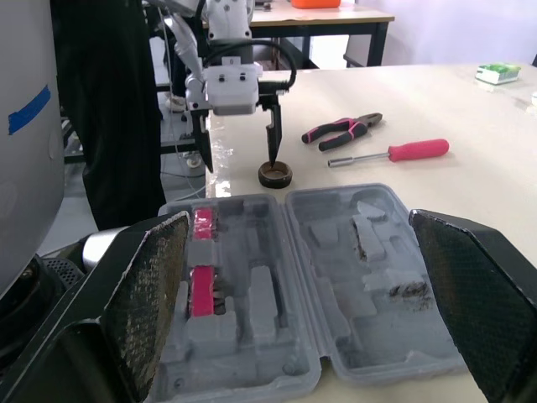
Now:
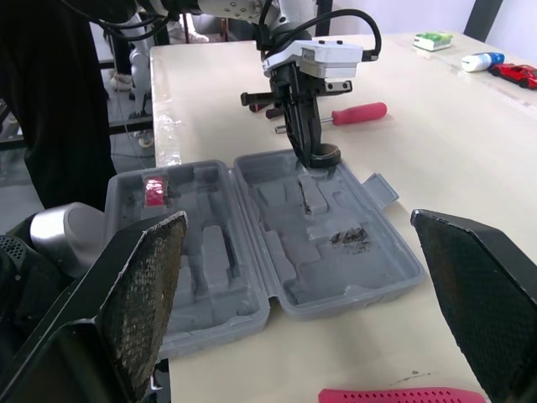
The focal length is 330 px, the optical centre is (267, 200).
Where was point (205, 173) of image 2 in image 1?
[255, 207]
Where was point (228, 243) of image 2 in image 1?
[277, 287]
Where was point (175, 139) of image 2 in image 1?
[226, 168]
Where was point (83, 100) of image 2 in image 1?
[140, 122]
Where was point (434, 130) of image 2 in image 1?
[503, 171]
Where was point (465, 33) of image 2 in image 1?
[533, 64]
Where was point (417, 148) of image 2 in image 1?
[484, 191]
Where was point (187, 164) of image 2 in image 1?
[237, 197]
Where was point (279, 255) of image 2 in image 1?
[332, 306]
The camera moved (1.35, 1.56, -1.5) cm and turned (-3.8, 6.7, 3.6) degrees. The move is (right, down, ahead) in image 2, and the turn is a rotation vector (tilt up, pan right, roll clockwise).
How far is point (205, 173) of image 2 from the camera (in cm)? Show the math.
Match in image 1: (255, 207)
Lens distortion: small
Corrected for the turn = (255, 207) rotated by (3.8, -6.7, -3.6) degrees = (216, 187)
Shift in y = 187 − 173 = 14 px
Pixels from centre = 187 − 200 = -13 px
Depth = (focal length × move down − pixels from centre × move ahead) / shift = (330 × 1.56 − (-13) × (-1.5)) / 14 = (514.8 − 19.5) / 14 = 495.3 / 14 = 35.4 cm
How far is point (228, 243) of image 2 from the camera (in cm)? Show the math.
Match in image 1: (277, 287)
Lens distortion: small
Corrected for the turn = (277, 287) rotated by (3.8, -6.7, -3.6) degrees = (243, 265)
Shift in y = 265 − 243 = 22 px
Pixels from centre = 265 − 200 = 65 px
Depth = (focal length × move down − pixels from centre × move ahead) / shift = (330 × 1.56 − 65 × (-1.5)) / 22 = (514.8 − (-97.5)) / 22 = 612.3 / 22 = 27.8 cm
